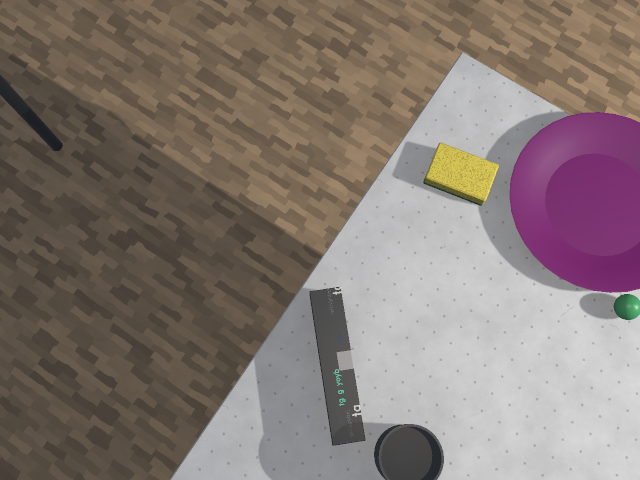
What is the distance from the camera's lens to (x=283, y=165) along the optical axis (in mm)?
1765

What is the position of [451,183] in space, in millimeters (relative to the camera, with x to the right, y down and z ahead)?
(185, -79, 1025)

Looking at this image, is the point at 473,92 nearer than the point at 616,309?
No

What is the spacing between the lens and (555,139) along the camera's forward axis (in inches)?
41.45

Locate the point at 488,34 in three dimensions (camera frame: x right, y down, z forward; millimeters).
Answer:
(428, -522, 1854)

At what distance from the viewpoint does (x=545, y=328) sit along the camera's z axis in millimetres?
1000

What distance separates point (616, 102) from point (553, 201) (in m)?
0.909

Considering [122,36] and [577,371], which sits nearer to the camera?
[577,371]

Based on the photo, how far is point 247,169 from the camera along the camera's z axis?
1763 mm

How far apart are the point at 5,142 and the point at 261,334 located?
789 mm

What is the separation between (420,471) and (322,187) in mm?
917

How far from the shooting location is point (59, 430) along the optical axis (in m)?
1.610

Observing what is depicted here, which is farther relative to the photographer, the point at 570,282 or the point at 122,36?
the point at 122,36

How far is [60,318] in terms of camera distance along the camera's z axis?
1.672 m

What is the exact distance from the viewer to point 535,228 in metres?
1.022

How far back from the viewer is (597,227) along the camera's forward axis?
1032 millimetres

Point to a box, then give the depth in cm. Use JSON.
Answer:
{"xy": [336, 366], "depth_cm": 94.1}

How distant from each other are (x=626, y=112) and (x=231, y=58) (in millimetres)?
990
